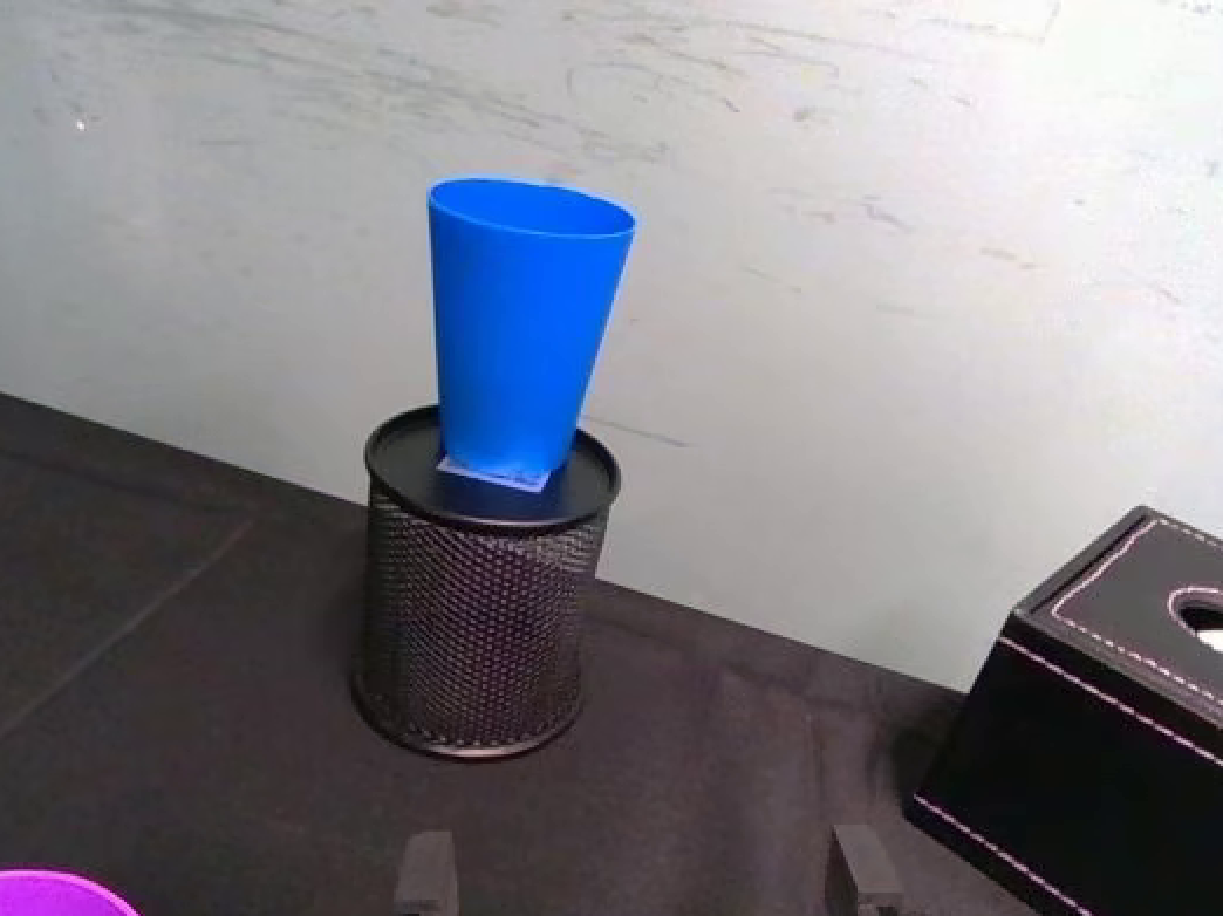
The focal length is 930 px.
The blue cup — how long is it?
9.6cm

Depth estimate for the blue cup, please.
25.3cm

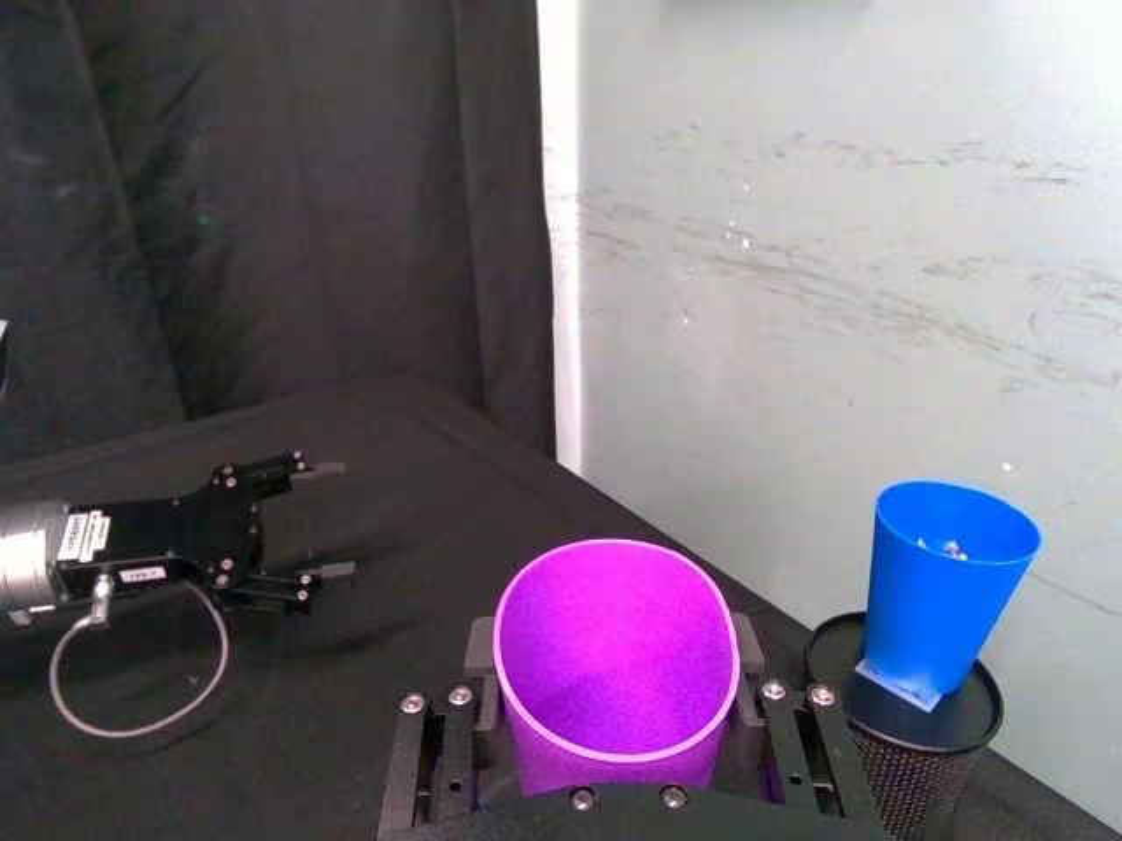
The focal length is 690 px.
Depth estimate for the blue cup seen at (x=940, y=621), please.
28.7cm

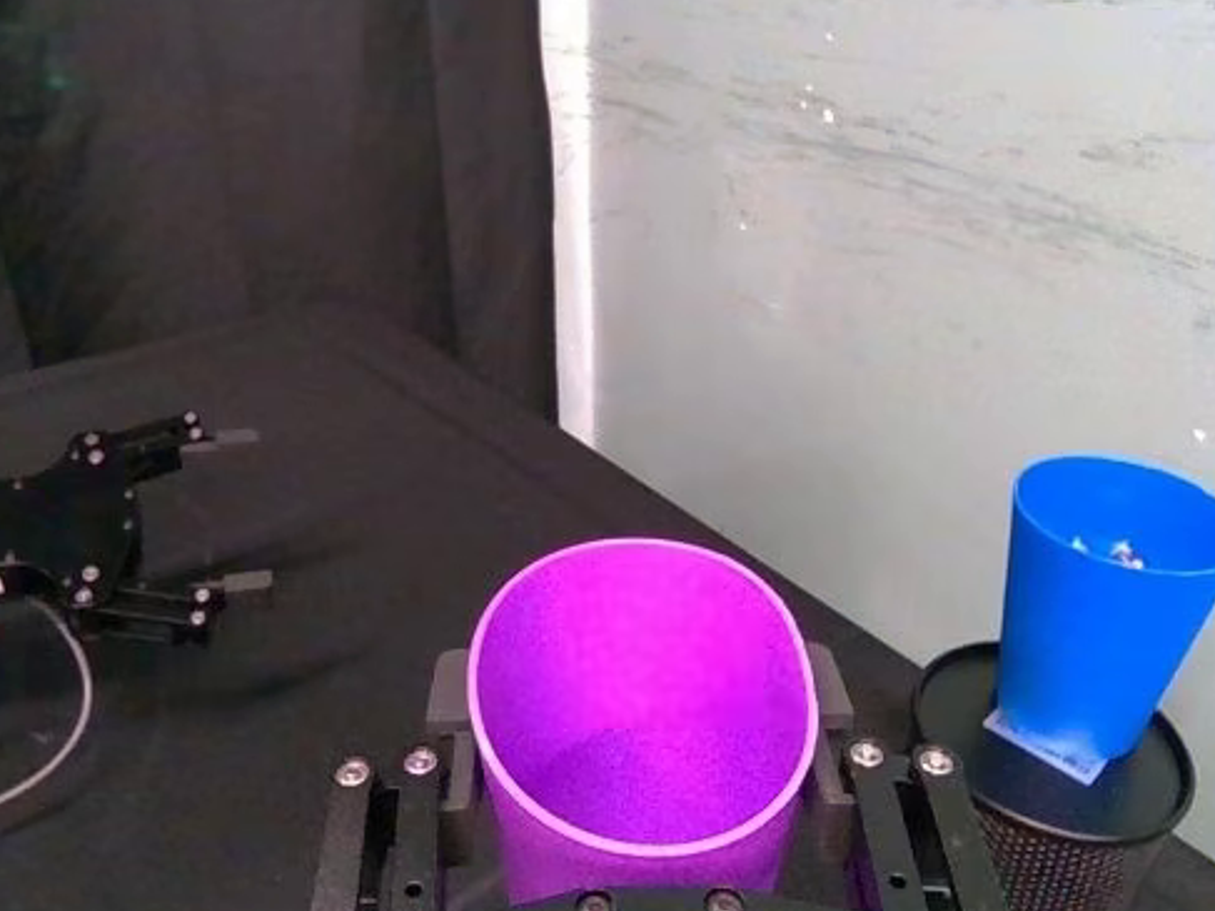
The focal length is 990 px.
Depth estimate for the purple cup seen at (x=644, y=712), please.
17.3cm

